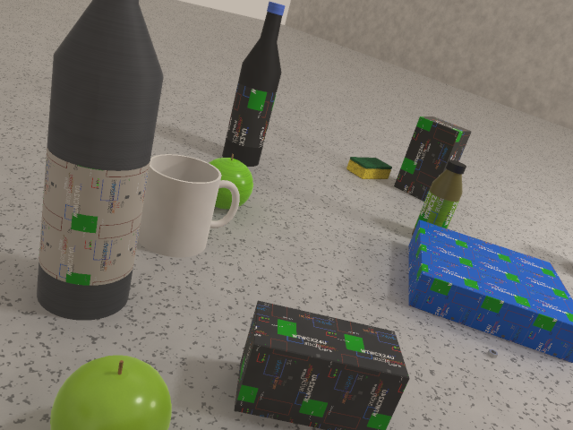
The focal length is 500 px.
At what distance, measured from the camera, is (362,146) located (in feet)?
4.56

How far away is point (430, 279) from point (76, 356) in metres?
0.42

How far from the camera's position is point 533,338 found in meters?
0.64

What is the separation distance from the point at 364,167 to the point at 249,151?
0.898 feet

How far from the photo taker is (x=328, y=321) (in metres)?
0.45

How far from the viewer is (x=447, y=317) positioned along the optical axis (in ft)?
2.15

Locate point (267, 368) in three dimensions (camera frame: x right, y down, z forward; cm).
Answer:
(-1.5, 12.3, 40.5)

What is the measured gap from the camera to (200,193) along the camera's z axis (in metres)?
0.59

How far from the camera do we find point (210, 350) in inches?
19.07

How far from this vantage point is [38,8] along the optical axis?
2134mm

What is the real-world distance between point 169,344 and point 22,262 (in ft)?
0.63

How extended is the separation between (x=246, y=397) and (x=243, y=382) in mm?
16

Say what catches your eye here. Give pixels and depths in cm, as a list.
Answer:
- box (430, 154): 106.0 cm
- sponge (369, 167): 110.8 cm

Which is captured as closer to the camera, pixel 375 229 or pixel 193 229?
pixel 193 229

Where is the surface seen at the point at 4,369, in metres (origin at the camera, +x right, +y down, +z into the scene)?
(-0.225, 0.124, 0.400)

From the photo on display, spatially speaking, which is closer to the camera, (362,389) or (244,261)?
(362,389)

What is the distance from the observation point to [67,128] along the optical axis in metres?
0.40

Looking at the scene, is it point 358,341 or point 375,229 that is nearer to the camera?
point 358,341
